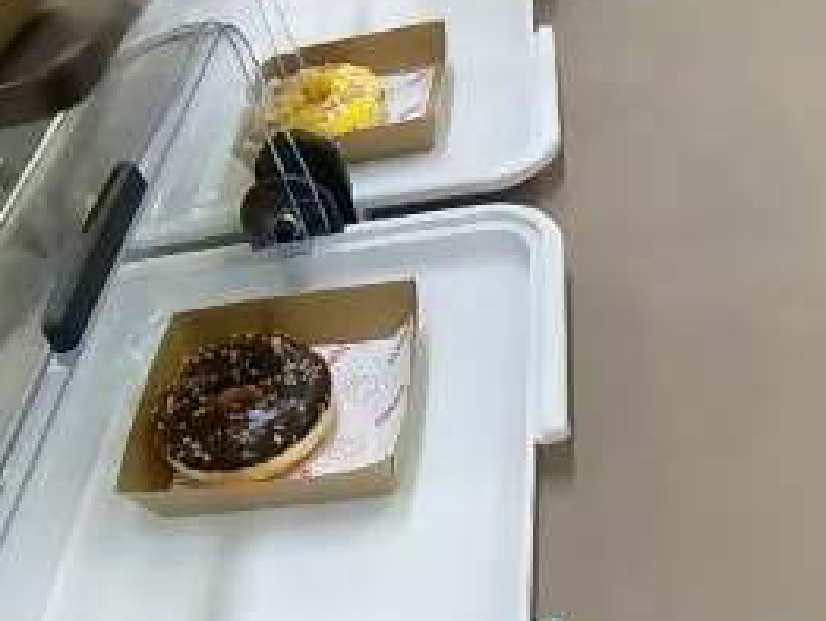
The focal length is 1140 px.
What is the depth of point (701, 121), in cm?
68.4
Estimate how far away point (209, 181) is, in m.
0.748
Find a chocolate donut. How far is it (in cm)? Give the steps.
Pixel: (247, 405)
Edges: (156, 409), (332, 409)
Apparent size = 332 - 156 = 176 px
Physical size ≈ 9.2 cm
Depth = focal length * physical size / apparent size = 1140 * 9.2 / 176 = 59.6 cm
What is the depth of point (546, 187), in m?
0.677
